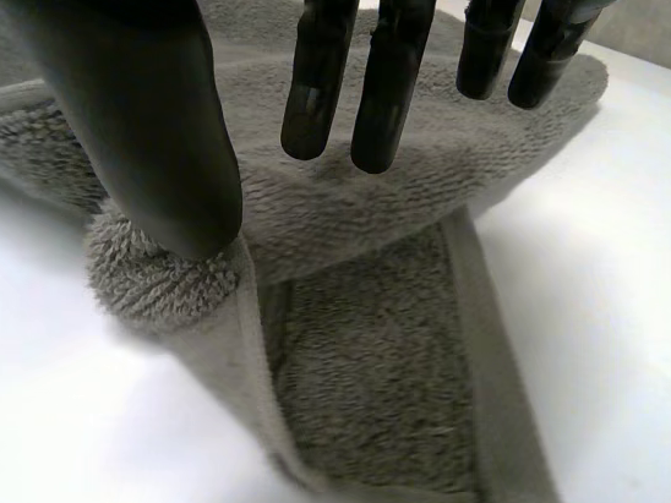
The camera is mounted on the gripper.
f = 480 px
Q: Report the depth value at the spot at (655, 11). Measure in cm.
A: approximately 56.2 cm
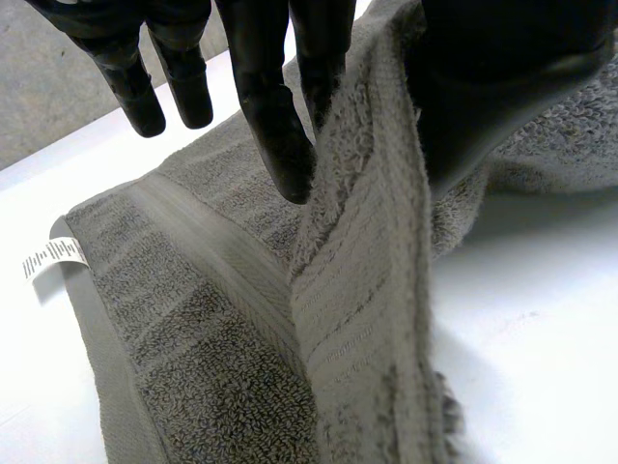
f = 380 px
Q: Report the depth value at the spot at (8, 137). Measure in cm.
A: approximately 57.2 cm
